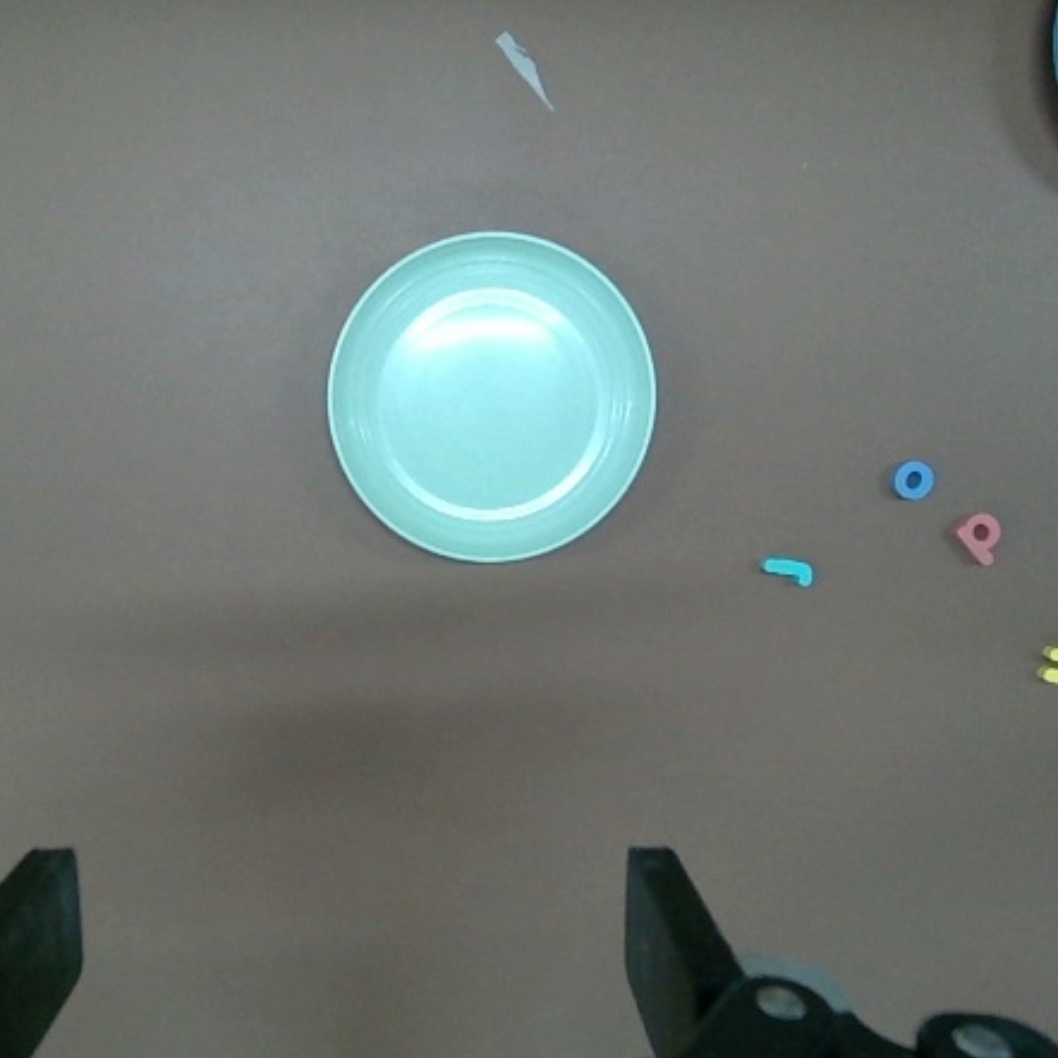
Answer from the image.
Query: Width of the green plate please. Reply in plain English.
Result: Best guess: 197 millimeters.
